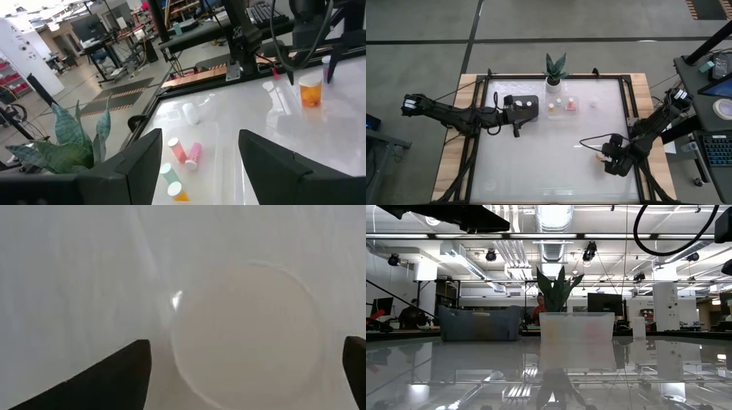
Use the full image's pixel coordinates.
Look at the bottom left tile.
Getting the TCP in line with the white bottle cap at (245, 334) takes 0.4 cm to the left and 1.2 cm up.
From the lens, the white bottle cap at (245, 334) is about 9.7 cm away.
